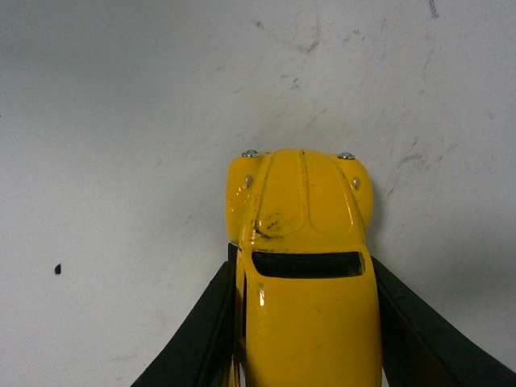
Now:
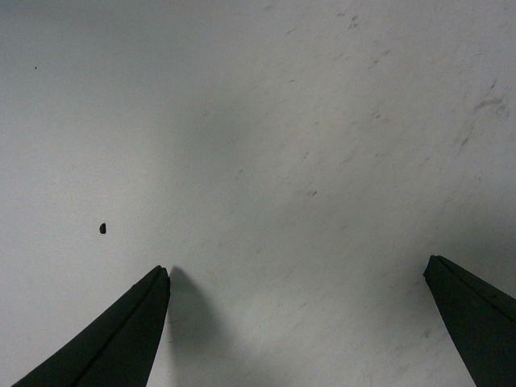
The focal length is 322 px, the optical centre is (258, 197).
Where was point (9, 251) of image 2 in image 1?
out of view
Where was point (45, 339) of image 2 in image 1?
out of view
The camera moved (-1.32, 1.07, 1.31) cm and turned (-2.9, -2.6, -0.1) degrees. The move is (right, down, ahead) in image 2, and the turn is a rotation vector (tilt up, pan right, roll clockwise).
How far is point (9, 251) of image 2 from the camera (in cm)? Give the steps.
Match in image 1: out of view, so can't triangulate
Estimated depth ≈ 11.4 cm
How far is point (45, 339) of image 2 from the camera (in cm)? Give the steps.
Match in image 1: out of view, so can't triangulate
Estimated depth ≈ 10.9 cm
